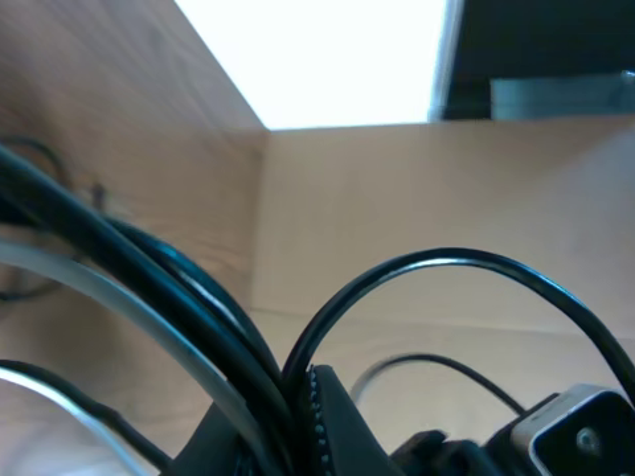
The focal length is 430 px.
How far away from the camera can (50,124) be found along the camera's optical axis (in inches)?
14.75

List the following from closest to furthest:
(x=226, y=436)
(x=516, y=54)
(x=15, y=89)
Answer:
(x=226, y=436) → (x=15, y=89) → (x=516, y=54)

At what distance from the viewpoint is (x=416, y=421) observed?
82.1cm

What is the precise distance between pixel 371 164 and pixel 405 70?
229mm

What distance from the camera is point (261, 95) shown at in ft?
2.74

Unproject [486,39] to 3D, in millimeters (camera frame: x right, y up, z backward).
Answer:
(288, 342, -757)

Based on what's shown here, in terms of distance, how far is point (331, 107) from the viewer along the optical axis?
0.88 metres

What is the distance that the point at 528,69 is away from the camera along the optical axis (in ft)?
2.77

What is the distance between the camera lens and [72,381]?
416 millimetres

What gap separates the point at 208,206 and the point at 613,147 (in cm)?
74.0

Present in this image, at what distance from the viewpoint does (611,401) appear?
0.546 feet

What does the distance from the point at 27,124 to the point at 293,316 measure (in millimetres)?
647

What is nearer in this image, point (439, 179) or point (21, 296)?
point (21, 296)

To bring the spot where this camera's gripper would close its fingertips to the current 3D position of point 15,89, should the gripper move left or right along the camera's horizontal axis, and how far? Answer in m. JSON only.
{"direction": "left", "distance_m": 0.243}

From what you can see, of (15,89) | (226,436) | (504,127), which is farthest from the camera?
(504,127)

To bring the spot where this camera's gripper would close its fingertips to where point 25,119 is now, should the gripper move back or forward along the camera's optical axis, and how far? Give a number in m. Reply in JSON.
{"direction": "forward", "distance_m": 0.252}

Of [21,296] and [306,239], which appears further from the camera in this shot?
[306,239]

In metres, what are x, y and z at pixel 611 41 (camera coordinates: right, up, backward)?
(0.516, 0.346, -0.791)

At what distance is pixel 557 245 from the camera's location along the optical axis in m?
0.81

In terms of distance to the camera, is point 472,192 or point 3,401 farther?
point 472,192

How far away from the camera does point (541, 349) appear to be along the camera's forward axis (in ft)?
2.61

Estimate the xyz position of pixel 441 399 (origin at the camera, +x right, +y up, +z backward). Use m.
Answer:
(0.229, -0.302, -0.818)

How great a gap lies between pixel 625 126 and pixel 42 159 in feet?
3.08

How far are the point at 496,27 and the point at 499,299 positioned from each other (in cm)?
47.5

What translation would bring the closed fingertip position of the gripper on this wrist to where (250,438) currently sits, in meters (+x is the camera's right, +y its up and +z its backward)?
(-0.002, 0.002, 0.027)

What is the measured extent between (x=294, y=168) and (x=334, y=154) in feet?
0.31

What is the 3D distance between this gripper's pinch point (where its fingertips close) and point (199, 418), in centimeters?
69.6
